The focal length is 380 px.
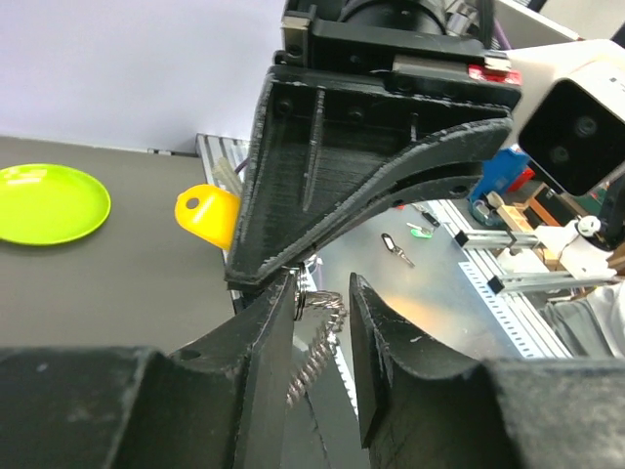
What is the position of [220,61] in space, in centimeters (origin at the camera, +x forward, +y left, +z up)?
(66.0, 16.9, 30.3)

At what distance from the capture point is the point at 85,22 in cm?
54.6

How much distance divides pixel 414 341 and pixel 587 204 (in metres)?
2.554

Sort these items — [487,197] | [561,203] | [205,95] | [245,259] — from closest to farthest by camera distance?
[245,259]
[205,95]
[561,203]
[487,197]

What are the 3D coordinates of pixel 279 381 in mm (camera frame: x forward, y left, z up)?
(101, 10, -39)

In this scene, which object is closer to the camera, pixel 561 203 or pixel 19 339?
pixel 19 339

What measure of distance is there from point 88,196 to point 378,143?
50.9 cm

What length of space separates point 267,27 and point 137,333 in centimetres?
52.9

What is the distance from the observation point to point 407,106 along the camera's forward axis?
150 millimetres

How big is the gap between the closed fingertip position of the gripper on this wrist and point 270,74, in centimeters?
8.6

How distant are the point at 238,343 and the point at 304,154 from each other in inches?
3.70

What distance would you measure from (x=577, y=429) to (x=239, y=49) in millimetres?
729

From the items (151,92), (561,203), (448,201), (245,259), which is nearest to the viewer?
(245,259)

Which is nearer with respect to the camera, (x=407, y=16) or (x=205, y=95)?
(x=407, y=16)

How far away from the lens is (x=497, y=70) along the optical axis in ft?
0.466

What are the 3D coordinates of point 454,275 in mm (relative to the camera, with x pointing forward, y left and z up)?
(736, -265, -77)

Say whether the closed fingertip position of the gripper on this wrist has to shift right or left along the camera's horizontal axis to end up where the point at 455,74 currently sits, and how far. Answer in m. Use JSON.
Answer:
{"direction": "right", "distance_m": 0.051}

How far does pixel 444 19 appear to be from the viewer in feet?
0.595

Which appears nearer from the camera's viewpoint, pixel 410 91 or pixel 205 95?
pixel 410 91

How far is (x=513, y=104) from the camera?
14.5cm

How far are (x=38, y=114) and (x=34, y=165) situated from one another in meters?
0.144

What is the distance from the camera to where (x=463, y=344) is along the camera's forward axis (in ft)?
2.004

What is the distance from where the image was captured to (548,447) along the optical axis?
0.095 feet

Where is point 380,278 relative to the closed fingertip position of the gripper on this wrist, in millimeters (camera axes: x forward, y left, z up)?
(498, -105, -55)

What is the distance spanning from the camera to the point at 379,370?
0.068 metres

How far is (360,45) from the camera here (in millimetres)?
148

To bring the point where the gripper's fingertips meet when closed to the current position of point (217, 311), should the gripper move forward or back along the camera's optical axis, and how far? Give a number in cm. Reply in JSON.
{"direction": "forward", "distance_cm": 34.1}
